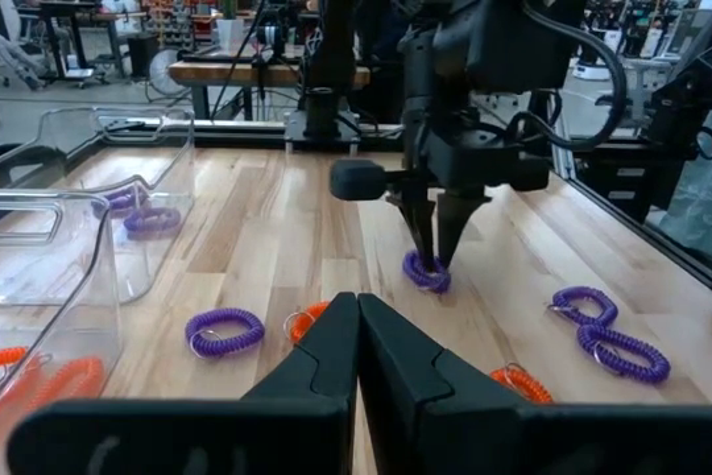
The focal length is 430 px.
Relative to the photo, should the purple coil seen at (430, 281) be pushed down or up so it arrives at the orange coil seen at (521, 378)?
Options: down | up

down

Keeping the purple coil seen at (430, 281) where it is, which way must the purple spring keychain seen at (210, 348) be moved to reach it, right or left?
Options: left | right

right

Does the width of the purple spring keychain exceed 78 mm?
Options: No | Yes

No

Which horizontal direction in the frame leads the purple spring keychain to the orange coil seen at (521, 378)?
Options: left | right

right

